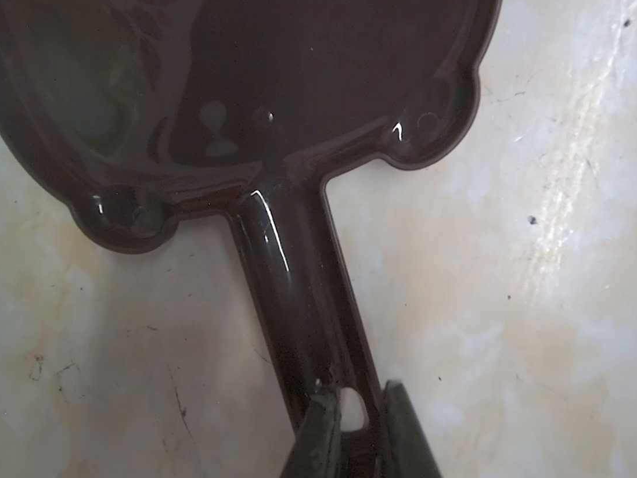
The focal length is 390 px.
In the real scene, the spot at pixel (241,471) and the spot at pixel (571,362) are separated by 0.12 meters, point to point.
The estimated depth of the spot at pixel (571,362) from the camera is 0.12 meters.
Along the camera's viewing axis, the spot at pixel (30,349) is 0.16 meters out.
Of the two, the spot at pixel (241,471) and the spot at pixel (160,57), the one nearest the camera is the spot at pixel (160,57).
Measured point to point, the spot at pixel (593,280) and the spot at pixel (276,112) are 0.11 meters apart.
